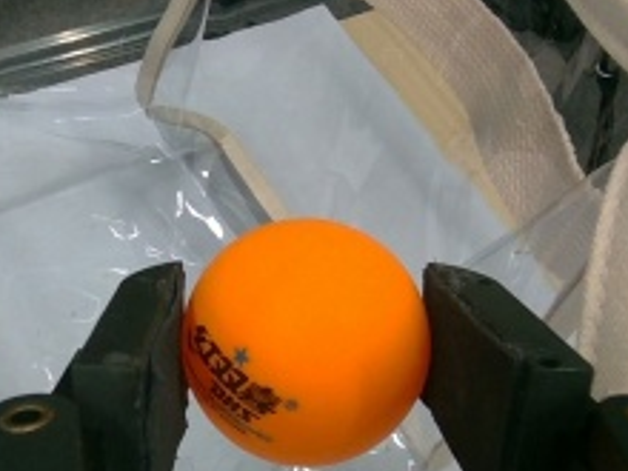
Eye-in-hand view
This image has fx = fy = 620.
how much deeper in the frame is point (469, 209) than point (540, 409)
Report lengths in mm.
294 mm
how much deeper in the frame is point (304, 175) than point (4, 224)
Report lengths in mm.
57 mm
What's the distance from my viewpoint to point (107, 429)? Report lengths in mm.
67 mm
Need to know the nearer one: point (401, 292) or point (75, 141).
Point (401, 292)
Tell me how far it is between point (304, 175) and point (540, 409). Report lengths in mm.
287 mm
